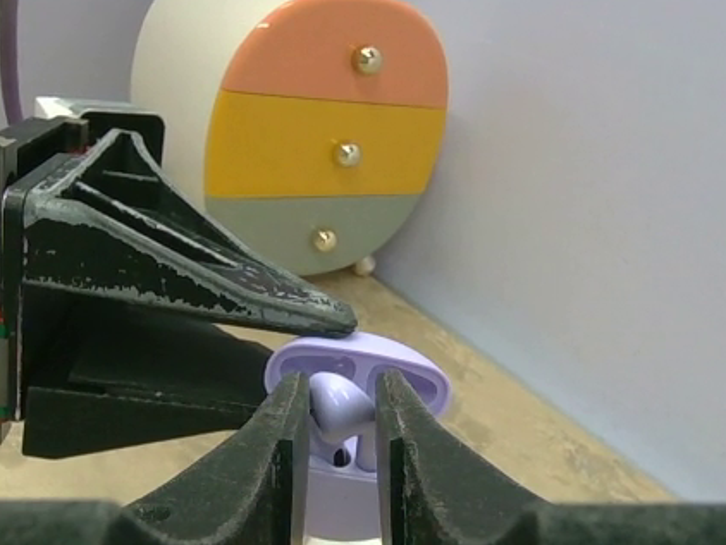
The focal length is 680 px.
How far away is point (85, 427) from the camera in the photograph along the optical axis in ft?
0.549

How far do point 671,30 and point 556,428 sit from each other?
30.6 centimetres

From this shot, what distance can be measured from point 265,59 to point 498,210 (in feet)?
0.811

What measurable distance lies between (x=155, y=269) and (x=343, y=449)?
0.202 feet

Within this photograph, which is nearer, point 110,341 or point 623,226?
point 110,341

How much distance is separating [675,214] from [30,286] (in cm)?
46.9

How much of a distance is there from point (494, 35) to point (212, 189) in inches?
10.97

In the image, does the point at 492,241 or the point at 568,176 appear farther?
the point at 492,241

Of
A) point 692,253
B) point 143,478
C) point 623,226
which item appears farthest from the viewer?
point 623,226

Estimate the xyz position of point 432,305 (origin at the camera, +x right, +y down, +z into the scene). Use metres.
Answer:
(0.068, 0.033, 0.670)

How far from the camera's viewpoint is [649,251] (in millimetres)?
521

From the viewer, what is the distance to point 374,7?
51.1 cm

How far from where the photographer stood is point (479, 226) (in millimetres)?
626

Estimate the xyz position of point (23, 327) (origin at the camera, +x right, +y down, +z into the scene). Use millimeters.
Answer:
(-80, 13, 156)

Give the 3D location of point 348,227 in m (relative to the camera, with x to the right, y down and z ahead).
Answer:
(-0.013, -0.038, 0.597)

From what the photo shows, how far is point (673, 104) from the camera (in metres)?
0.497

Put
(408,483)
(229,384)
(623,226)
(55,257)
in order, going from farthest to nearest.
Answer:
1. (623,226)
2. (229,384)
3. (55,257)
4. (408,483)

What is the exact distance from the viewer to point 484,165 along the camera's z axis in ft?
2.015

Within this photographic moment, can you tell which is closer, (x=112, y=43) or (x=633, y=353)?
(x=633, y=353)

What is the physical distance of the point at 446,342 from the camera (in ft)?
1.971

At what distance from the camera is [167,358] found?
179 millimetres

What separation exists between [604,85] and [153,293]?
46.5cm

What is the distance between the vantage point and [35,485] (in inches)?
14.10
